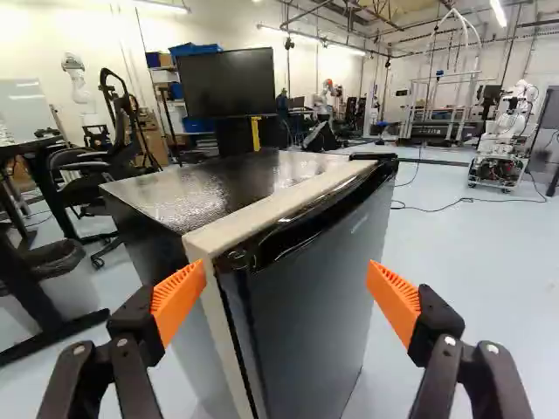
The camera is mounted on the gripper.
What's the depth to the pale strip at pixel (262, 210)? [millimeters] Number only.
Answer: 239
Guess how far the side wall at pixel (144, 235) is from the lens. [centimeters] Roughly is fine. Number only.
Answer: 29
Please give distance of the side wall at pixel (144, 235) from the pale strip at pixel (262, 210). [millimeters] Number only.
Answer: 180
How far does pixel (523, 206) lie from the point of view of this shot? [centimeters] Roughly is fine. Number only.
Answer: 202
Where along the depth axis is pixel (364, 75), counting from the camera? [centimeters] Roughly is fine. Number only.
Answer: 804
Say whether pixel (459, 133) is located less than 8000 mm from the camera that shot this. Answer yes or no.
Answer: Yes.
